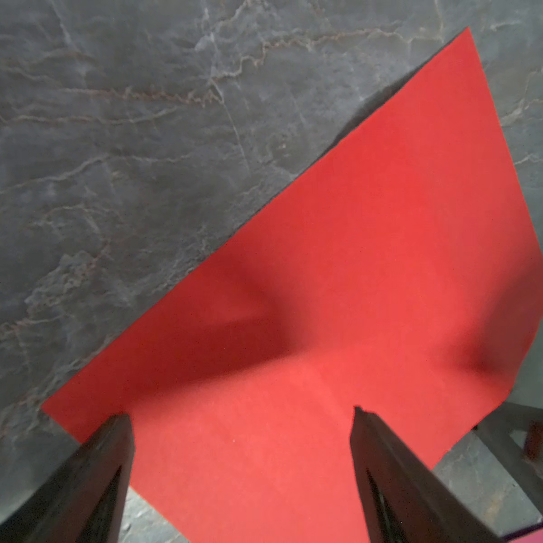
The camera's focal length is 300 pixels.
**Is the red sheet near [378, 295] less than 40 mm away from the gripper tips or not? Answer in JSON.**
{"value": false}

